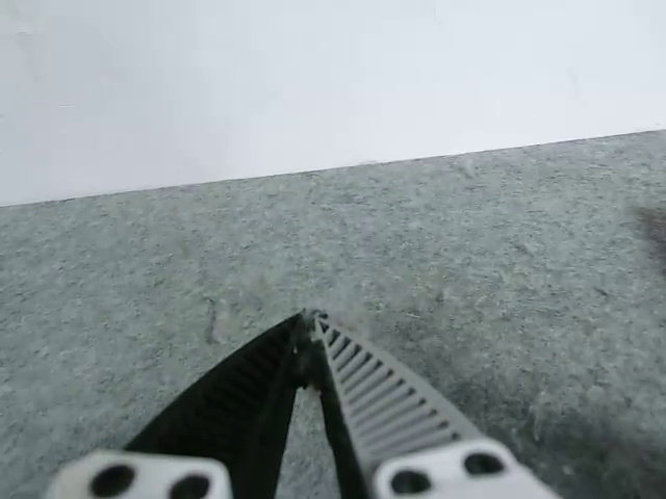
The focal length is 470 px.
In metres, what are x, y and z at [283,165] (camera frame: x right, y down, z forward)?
(-0.050, -0.086, 0.470)

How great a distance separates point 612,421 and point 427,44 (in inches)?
12.56

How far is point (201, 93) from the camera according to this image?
42.4cm

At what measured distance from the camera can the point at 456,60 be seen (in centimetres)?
41.1

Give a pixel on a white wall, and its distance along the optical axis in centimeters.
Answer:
(333, 73), 41.6 centimeters

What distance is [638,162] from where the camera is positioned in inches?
16.03

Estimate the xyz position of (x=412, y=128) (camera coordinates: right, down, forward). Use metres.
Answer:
(0.076, -0.117, 0.448)

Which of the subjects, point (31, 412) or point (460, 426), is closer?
point (460, 426)

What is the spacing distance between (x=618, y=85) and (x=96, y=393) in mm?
484

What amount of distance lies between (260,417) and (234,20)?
377 millimetres

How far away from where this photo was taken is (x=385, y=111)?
0.437 m

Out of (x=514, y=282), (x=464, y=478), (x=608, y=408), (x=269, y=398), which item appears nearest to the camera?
(x=464, y=478)

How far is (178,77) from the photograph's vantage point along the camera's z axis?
415mm

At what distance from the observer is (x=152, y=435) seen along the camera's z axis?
0.279 ft

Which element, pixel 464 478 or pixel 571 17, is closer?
pixel 464 478

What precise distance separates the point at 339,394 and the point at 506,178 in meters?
0.356

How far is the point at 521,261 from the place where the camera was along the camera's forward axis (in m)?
0.320

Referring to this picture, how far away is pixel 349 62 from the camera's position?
410 millimetres
